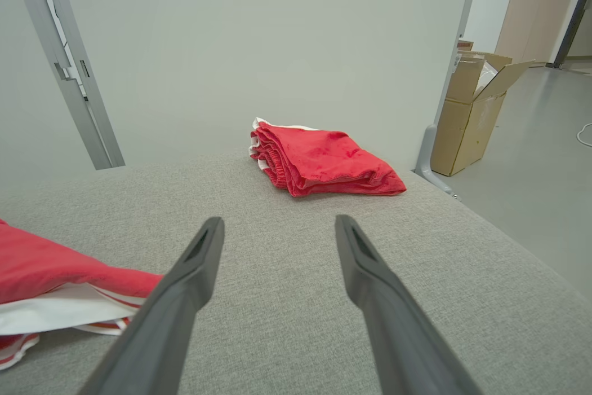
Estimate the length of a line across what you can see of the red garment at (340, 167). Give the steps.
Physical span ≈ 21.1 cm
Endpoints: (250, 153), (398, 176)
Span in pixels = √((398 - 250)² + (176 - 153)²) = 150 px
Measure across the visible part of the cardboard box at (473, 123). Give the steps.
Physical span ≈ 44.2 cm
Endpoints: (457, 171), (497, 55)
Span in pixels = √((497 - 457)² + (171 - 55)²) = 123 px
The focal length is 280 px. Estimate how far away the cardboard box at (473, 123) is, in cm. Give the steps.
Depth = focal length · physical span / span in pixels = 280 · 44.2 / 123 = 100.6 cm
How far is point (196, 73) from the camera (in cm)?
65.9
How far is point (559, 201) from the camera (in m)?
1.02
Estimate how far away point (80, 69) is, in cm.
59.8
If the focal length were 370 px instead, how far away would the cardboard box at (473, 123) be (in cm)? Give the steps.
Depth = focal length · physical span / span in pixels = 370 · 44.2 / 123 = 133.0 cm
